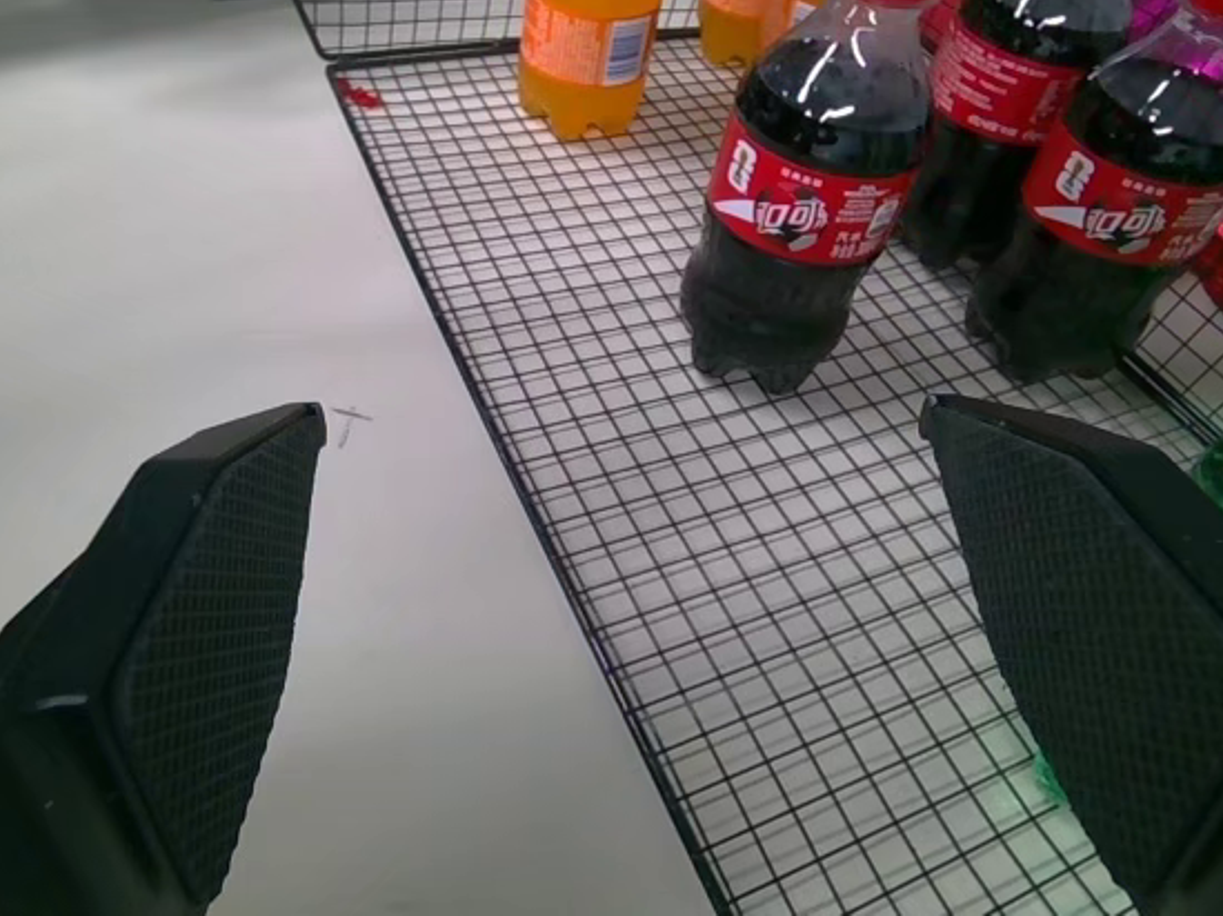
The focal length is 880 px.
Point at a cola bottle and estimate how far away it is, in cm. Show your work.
Location: (826, 136)
Endpoints: (729, 118), (912, 174)
Span in the image = √((912 − 729)² + (174 − 118)²) = 191 px
Actual span ≈ 5.8 cm
Depth = focal length × actual span ÷ span in the image = 880 × 5.8 ÷ 191 = 26.7 cm
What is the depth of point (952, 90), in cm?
33.5
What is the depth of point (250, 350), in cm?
31.1
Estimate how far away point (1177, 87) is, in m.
0.265
